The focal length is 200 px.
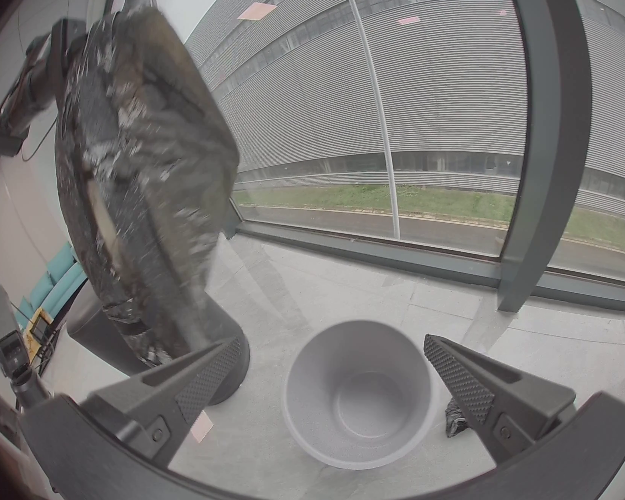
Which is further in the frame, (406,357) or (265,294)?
(265,294)

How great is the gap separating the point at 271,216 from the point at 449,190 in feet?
2.891

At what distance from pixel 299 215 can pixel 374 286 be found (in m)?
0.494

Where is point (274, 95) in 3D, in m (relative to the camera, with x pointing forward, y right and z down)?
(0.571, -0.143, -0.539)

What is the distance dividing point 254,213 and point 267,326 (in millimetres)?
740

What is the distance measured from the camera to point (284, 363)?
53.9 centimetres

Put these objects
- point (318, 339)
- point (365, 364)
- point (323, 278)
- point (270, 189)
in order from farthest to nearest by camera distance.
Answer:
point (270, 189) > point (323, 278) > point (365, 364) > point (318, 339)

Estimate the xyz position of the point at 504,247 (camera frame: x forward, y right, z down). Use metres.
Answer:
(0.427, 0.570, -0.002)

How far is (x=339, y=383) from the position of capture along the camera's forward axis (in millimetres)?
431

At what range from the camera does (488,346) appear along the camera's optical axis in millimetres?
357

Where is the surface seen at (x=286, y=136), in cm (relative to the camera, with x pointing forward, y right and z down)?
(66.8, -10.4, -42.4)

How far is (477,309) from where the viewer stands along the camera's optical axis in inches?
17.30

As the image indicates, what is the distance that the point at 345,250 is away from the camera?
76.8 centimetres

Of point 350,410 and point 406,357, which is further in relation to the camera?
point 350,410

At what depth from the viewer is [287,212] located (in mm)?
974

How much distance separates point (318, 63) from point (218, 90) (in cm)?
55.7

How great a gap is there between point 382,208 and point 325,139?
0.997 feet

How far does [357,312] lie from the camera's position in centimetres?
59.6

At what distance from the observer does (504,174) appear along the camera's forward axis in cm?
33.3

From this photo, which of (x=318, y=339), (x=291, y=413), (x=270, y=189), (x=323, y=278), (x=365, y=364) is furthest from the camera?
(x=270, y=189)

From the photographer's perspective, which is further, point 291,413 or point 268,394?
point 268,394

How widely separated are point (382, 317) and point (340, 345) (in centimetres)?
25.5

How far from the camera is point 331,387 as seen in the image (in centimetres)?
40.9
